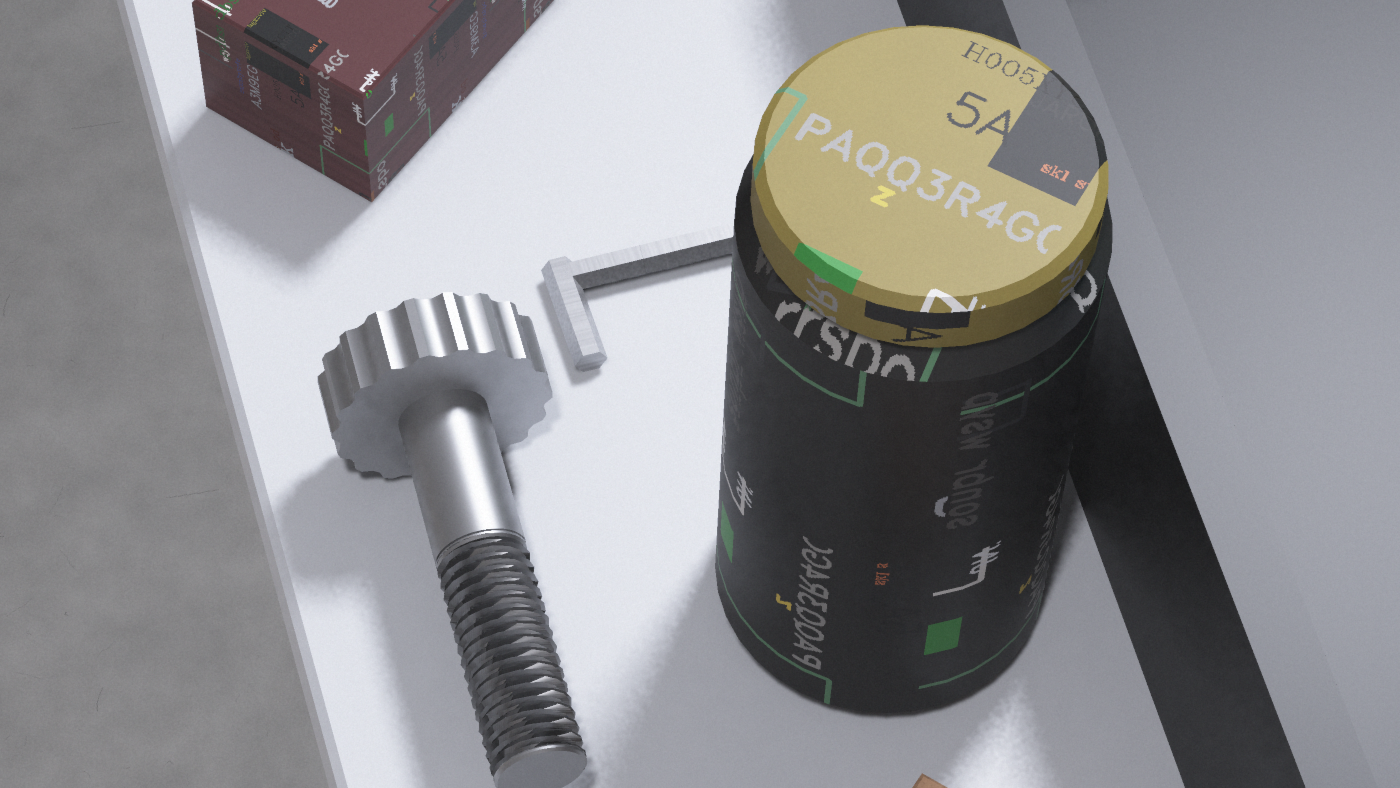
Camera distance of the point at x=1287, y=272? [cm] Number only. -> 85
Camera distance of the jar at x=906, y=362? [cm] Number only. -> 68
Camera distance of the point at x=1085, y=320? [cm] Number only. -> 69
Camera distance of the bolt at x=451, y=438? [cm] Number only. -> 79
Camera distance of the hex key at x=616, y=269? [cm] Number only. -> 84
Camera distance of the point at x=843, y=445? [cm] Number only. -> 70
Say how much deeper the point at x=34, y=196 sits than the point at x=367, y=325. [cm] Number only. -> 87
